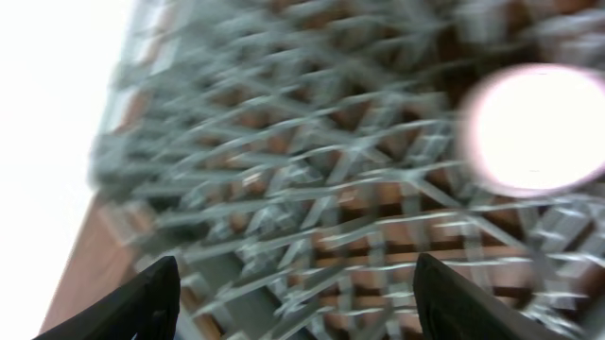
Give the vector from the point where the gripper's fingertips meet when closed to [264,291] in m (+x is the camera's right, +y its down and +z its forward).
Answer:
(-0.040, 0.104, 0.250)

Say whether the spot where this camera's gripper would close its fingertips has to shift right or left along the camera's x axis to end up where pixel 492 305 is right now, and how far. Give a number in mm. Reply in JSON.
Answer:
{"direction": "right", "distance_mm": 40}

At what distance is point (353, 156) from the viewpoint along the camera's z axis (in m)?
0.28

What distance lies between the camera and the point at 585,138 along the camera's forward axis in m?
0.13

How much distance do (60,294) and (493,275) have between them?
828 mm

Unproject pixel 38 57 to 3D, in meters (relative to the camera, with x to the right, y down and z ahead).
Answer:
(-0.347, -0.148, 0.404)

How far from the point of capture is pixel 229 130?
370 mm

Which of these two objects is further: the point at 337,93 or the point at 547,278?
the point at 337,93

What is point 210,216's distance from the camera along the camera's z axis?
38.7 centimetres

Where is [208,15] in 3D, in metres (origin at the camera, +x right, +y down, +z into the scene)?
(-0.107, -0.180, 0.358)

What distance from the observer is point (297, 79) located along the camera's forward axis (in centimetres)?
31.1

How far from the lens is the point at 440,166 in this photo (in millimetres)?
237

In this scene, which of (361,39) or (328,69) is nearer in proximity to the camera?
(361,39)

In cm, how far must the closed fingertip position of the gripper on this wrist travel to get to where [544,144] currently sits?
12.4

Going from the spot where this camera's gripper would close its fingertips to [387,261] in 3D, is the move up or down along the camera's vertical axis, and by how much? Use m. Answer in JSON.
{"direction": "down", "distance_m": 0.047}

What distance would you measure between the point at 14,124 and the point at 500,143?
1.905ft

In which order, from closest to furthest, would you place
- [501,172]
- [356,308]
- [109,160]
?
1. [501,172]
2. [356,308]
3. [109,160]

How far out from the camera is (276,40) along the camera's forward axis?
32.1 cm

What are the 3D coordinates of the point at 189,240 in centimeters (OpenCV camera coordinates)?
(-13.3, 8.7, 37.0)

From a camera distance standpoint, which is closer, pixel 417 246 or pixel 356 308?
pixel 417 246

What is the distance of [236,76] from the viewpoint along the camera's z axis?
357 mm

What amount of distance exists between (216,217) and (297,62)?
0.21m

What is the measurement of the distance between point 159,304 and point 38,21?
480 mm

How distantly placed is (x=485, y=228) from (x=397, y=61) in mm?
147

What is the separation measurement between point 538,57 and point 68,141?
2.013ft

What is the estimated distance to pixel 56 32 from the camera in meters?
0.40

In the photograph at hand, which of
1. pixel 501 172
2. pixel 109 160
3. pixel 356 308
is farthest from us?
pixel 109 160
